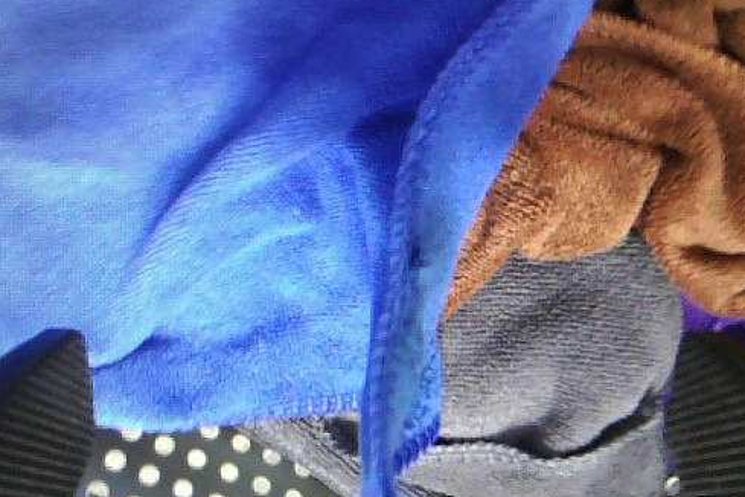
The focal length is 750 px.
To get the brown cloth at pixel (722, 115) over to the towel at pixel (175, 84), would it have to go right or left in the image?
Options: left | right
left
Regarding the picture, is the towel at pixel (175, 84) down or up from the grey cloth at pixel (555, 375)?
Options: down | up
up
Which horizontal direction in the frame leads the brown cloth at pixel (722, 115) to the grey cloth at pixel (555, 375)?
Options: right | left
left
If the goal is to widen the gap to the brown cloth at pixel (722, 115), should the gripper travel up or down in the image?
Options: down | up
down
